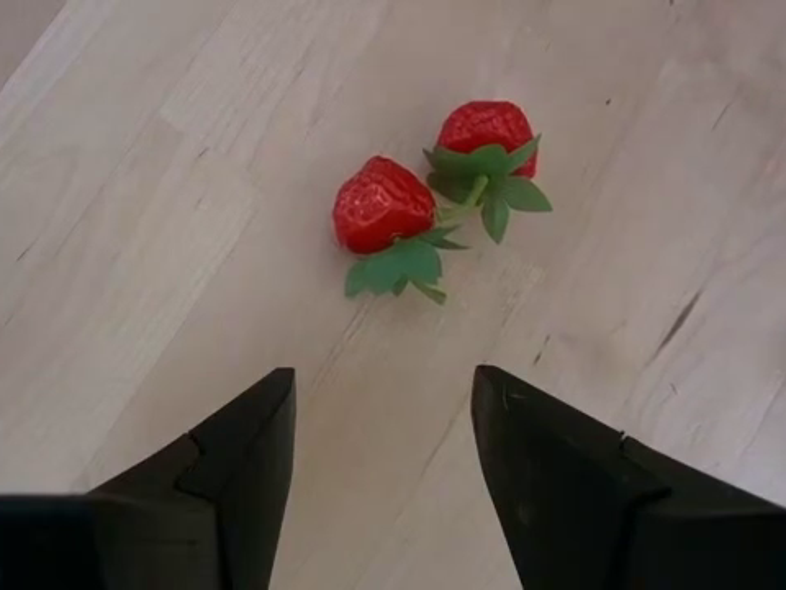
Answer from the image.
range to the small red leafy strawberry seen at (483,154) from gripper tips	8 cm
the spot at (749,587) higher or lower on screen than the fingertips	lower
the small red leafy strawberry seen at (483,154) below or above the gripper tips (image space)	above
